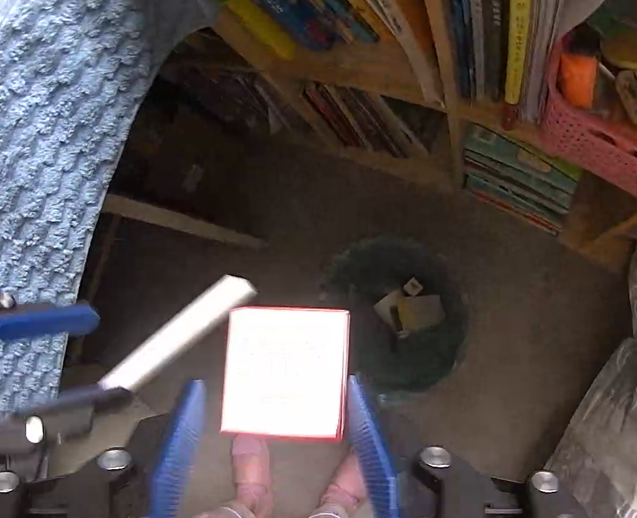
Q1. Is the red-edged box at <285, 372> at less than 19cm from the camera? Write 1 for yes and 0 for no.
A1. 1

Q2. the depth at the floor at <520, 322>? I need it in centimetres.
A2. 70.1cm

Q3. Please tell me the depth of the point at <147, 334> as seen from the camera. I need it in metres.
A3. 1.011m

